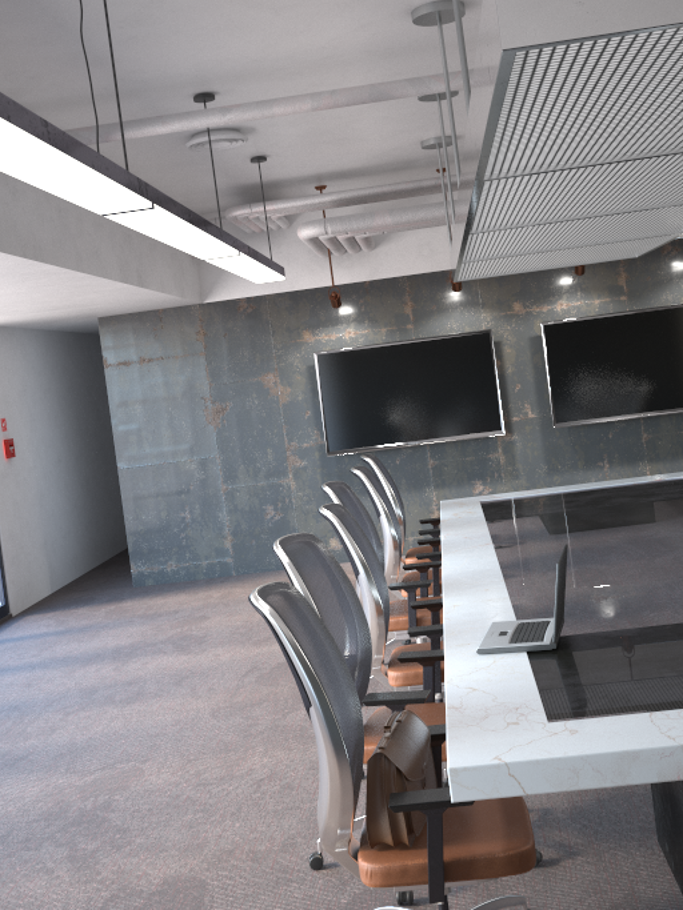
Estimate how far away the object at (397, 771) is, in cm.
327.3
